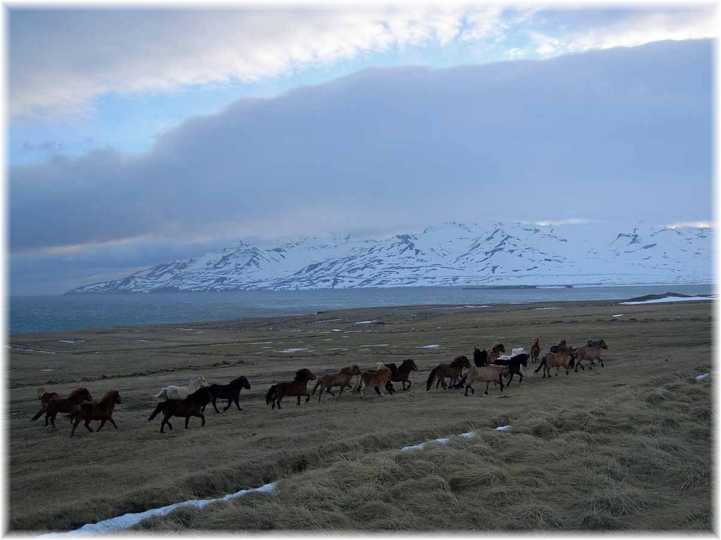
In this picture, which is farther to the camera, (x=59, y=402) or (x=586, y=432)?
(x=59, y=402)

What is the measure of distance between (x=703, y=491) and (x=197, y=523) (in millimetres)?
9023

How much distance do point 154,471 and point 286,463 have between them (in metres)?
2.66

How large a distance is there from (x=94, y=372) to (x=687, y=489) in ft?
102

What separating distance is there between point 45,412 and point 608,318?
55.6 m

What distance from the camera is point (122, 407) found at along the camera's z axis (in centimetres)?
1742

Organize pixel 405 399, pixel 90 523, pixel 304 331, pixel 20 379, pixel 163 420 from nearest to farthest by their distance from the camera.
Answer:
pixel 90 523, pixel 163 420, pixel 405 399, pixel 20 379, pixel 304 331

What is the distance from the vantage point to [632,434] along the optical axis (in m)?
12.6

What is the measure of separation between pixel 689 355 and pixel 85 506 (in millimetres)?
25241

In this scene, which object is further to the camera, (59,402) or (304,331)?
(304,331)

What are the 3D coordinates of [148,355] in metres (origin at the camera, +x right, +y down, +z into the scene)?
(-16.95, 6.88, 41.62)

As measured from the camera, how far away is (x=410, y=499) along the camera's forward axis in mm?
9258

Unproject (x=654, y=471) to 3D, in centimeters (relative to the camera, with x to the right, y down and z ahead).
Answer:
(592, 407, 1050)

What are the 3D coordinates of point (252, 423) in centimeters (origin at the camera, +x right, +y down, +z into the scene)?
(-308, 438, 1488)

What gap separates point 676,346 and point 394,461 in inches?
993

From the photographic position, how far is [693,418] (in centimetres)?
1390

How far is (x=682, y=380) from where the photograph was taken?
1780cm

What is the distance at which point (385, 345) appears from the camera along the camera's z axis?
41594 mm

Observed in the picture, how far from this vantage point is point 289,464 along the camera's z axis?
11.0m

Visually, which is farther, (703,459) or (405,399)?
(405,399)

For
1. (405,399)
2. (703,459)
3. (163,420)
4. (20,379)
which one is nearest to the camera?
(703,459)

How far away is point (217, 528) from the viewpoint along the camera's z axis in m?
8.16

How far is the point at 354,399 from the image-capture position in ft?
59.9
